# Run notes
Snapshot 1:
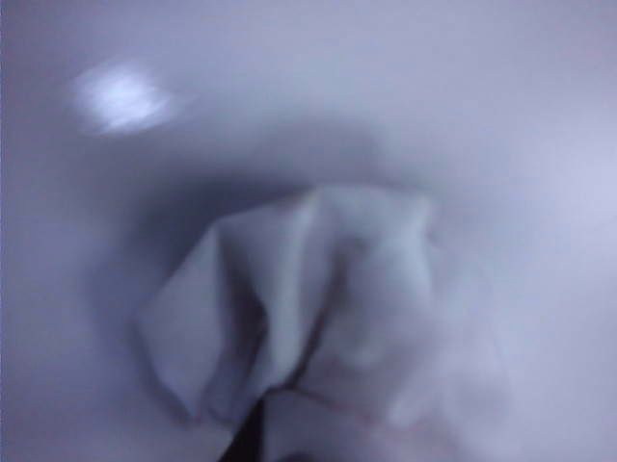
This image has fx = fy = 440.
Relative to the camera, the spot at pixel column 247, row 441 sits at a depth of 81 millimetres.
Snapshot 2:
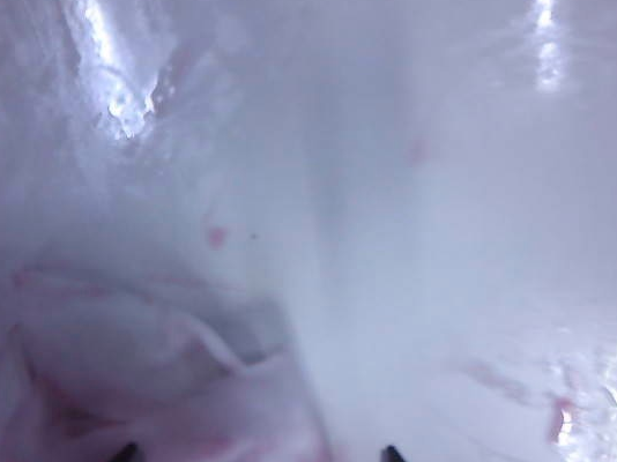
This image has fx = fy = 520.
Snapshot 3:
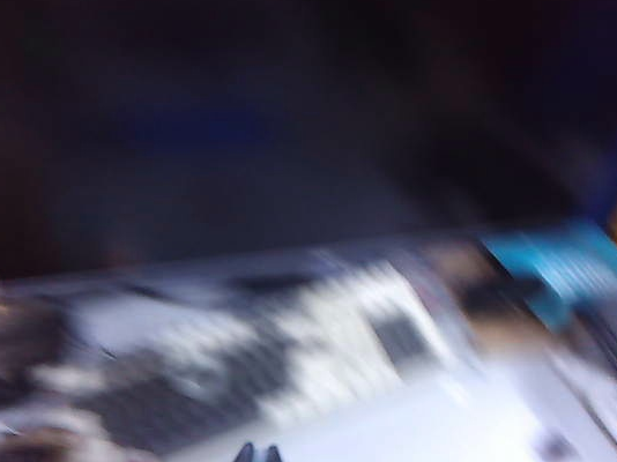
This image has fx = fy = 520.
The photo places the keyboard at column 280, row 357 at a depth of 590 millimetres.
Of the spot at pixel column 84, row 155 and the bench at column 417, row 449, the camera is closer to the spot at pixel column 84, row 155.
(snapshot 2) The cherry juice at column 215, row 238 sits 142 millimetres from the camera.
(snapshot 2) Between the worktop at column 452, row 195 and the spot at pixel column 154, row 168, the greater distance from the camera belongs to the worktop at column 452, row 195.
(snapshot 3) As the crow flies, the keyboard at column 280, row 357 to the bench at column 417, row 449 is 181 millimetres.
